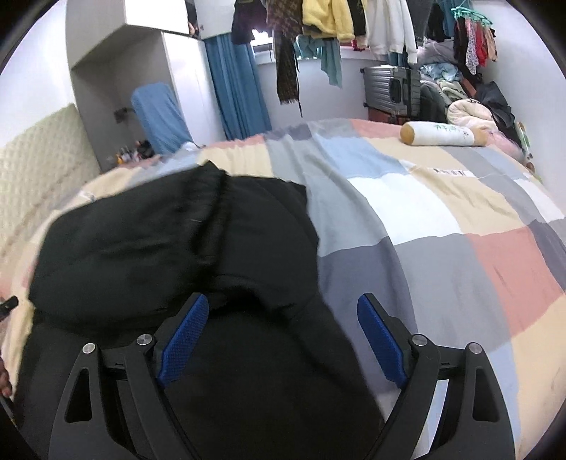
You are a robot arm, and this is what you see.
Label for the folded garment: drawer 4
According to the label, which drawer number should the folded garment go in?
The folded garment should go in drawer 4.

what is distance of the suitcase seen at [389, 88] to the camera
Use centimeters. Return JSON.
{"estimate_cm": 120.2}

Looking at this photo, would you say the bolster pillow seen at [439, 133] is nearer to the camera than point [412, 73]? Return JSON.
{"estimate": true}

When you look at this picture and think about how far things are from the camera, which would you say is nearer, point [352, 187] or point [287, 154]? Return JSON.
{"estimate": "point [352, 187]"}

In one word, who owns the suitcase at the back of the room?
Can't tell; the photo doesn't show who owns it.

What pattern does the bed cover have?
Wide multicoloured stripes

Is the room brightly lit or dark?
The room is brightly lit, with pale walls that look clearly illuminated.

